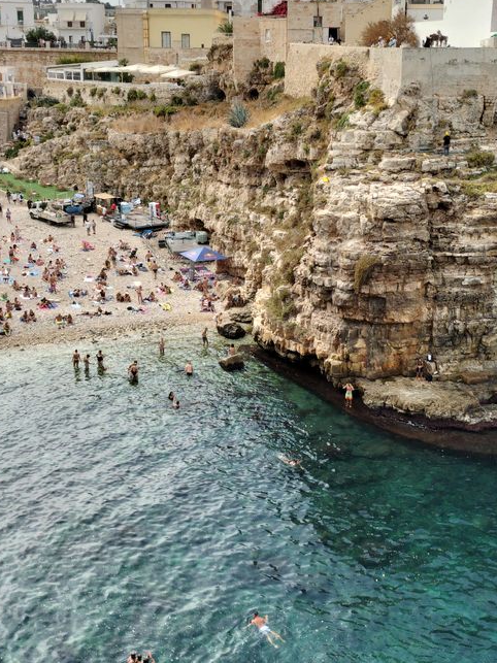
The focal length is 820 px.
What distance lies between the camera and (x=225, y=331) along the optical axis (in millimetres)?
43525

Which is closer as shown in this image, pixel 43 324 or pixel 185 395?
pixel 185 395

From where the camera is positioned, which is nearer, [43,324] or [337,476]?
[337,476]

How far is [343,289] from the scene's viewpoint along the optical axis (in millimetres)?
35735

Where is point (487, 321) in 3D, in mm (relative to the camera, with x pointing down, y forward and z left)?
(-473, 36384, -10684)

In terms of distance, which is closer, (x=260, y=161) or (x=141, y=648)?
(x=141, y=648)

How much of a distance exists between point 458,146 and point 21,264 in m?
28.9

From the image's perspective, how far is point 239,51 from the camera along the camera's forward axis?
6240 cm

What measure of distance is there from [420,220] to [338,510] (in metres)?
13.6

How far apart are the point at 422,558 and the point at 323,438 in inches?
303

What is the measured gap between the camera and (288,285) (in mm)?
40777

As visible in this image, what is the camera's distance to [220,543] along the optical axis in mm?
27760

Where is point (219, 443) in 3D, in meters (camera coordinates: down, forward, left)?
(4.50, 33.53, 1.17)

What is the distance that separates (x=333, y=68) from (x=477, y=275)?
17.9 metres

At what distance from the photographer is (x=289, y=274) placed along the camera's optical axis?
41.1m

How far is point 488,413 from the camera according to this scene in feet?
112

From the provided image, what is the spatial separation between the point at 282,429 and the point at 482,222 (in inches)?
502

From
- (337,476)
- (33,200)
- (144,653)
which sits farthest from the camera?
(33,200)

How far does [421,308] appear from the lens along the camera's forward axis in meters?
36.2

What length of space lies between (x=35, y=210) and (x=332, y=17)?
26.7 metres

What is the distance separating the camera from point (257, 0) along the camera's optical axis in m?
72.6

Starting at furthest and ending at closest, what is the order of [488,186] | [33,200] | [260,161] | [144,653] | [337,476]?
[33,200] → [260,161] → [488,186] → [337,476] → [144,653]

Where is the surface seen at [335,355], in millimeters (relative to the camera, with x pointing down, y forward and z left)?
(1049, 37099, -3949)
